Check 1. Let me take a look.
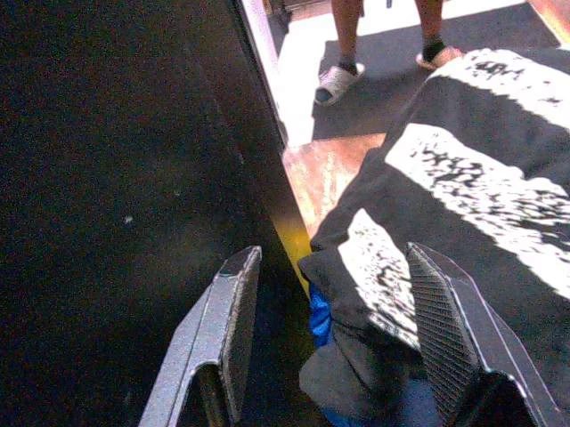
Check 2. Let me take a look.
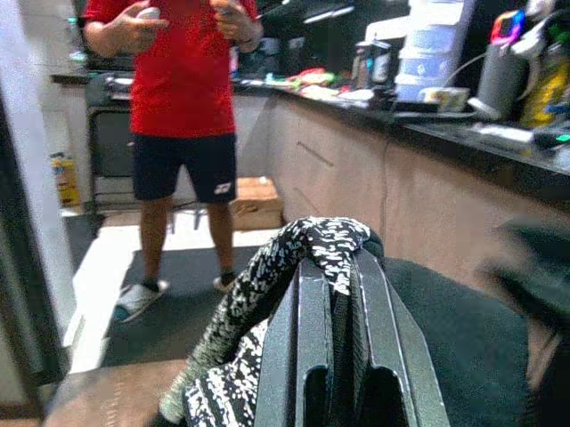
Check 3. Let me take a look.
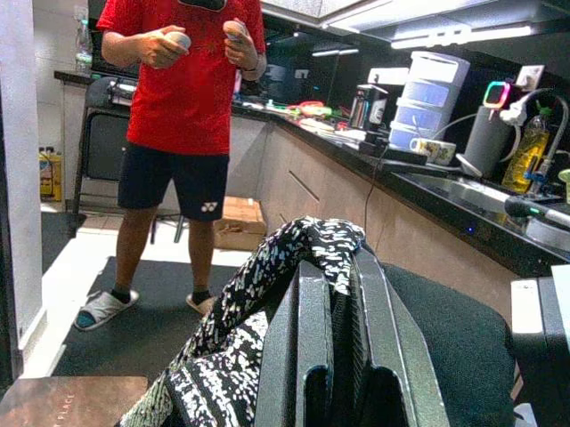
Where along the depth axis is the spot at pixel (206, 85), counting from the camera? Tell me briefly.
Somewhere near 106.3 cm.
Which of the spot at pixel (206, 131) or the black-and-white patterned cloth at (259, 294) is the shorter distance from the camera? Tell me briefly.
That's the black-and-white patterned cloth at (259, 294).
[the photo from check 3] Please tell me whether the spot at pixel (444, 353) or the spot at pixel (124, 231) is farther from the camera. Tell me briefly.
My answer is the spot at pixel (124, 231).
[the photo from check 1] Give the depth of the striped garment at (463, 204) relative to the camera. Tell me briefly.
Its depth is about 18.9 cm.
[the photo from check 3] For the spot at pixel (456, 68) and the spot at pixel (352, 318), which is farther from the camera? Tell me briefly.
Looks like the spot at pixel (456, 68).
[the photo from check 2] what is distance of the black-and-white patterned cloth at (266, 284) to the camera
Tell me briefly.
The depth is 10.9 cm.
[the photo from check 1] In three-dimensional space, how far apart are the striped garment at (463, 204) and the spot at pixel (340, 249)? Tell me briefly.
It comes to 8.7 cm.
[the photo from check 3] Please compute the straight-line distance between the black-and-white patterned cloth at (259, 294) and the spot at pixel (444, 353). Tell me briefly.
I'd say 5.1 cm.
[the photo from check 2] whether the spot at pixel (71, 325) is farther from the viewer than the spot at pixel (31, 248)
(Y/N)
Y.
